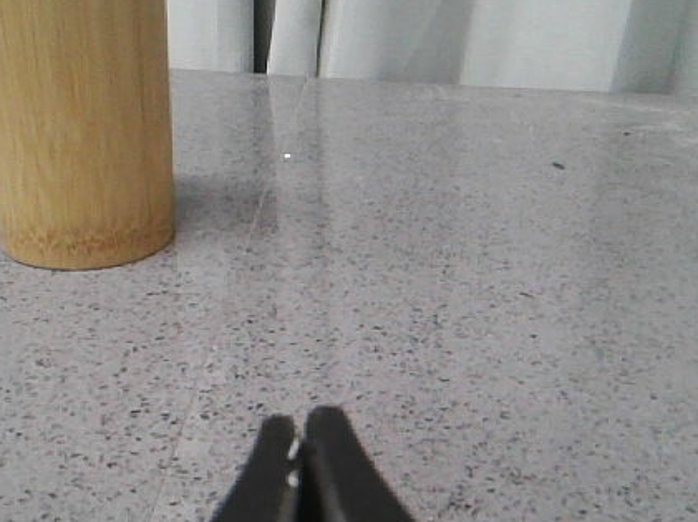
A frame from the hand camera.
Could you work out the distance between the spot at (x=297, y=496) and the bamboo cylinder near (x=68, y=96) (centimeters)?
~24.8 cm
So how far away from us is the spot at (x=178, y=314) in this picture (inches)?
About 12.2 in.
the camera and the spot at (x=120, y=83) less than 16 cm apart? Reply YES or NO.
NO.
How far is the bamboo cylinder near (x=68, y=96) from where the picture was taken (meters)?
Its depth is about 0.300 m.
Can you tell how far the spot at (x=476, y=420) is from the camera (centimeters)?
It's roughly 26.5 cm from the lens.
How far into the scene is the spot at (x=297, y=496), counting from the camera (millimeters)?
Estimated at 90 mm.
